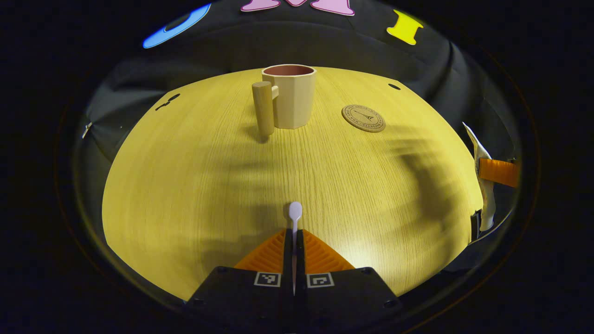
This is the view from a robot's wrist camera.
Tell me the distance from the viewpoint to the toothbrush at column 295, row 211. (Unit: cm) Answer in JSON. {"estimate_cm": 15.4}
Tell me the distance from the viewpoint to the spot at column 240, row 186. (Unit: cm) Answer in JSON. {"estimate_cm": 17.5}
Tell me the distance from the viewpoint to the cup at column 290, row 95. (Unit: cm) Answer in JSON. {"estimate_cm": 17.4}
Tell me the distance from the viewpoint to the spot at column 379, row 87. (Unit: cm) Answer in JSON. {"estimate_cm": 36.8}
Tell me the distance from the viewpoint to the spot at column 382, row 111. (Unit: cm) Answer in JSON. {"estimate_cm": 28.0}
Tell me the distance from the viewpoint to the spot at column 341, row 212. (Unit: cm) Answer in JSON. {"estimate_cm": 16.0}
